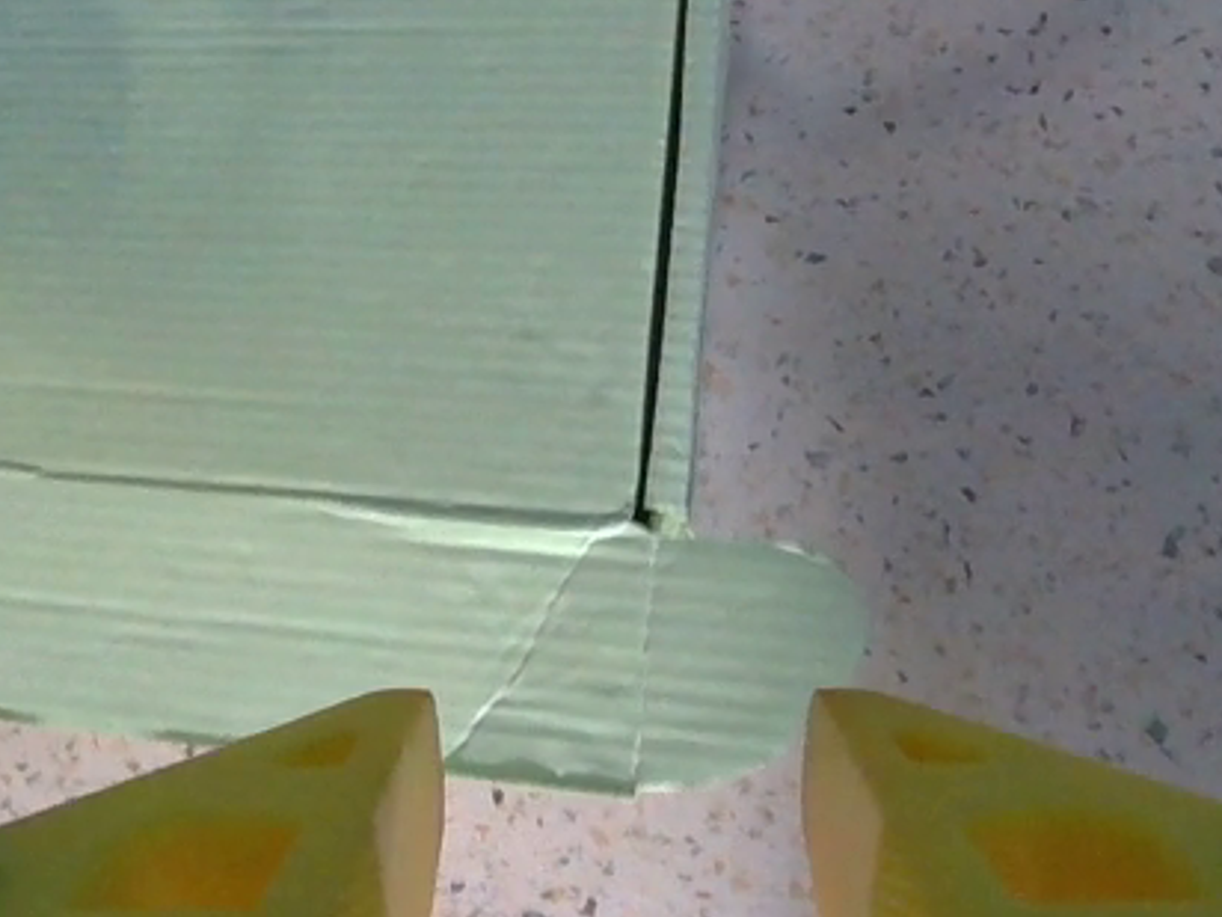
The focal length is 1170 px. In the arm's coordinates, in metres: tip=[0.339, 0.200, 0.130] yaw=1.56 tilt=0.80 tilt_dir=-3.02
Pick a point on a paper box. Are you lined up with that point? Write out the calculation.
Paper box: at (304, 203)
Spot straight below the gripper: (694, 734)
Offset right in the picture ≈ -0.064 m
Offset up in the picture ≈ 0.086 m
Picture right, in the arm's axes = (cos(yaw), sin(yaw)) = (cos(1.56), sin(1.56)) = (0.011, 1.000)
Picture up, in the arm's axes = (-sin(yaw), cos(yaw)) = (-1.000, 0.011)
Move = offset right × picture right + offset up × picture up = -0.064 × (0.011, 1.000) + 0.086 × (-1.000, 0.011) = (-0.087, -0.063) m
Goal = tip + move = (0.339, 0.200) + (-0.087, -0.063) = (0.252, 0.137) m
Distance to move = √((-0.087)² + (-0.063)²) = 0.107 m
Lined up (within 0.02 m)? 0.107 ≥ 0.02, so no
